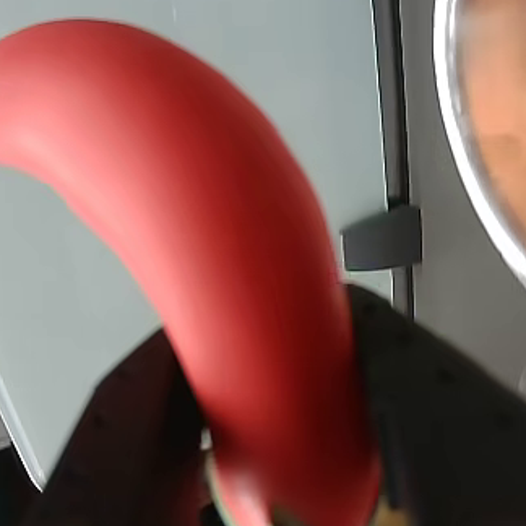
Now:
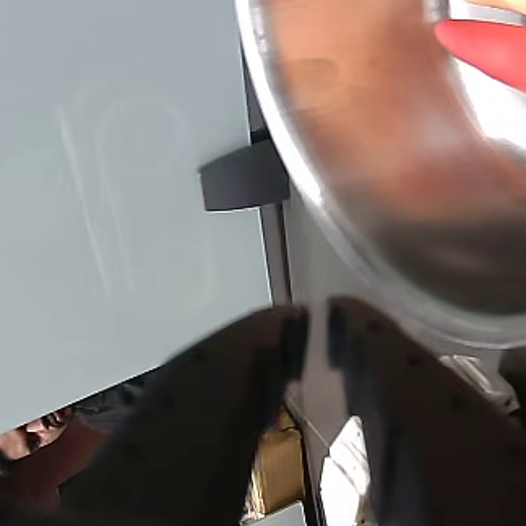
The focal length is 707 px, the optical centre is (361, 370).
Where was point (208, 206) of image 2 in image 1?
[348, 266]
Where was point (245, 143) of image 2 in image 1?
[382, 209]
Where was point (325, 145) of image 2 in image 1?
[518, 214]
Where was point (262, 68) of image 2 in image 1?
[462, 143]
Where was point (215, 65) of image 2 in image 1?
[357, 134]
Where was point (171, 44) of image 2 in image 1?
[318, 111]
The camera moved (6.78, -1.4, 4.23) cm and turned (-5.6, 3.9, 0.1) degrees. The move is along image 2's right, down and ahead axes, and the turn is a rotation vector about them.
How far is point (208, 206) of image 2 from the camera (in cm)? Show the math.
Match in image 1: (348, 266)
Lens distortion: too large to triangulate
Depth by eye ≈ 51.8 cm
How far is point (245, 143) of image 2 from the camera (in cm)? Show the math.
Match in image 1: (382, 209)
Lens distortion: too large to triangulate
Depth by eye ≈ 51.3 cm
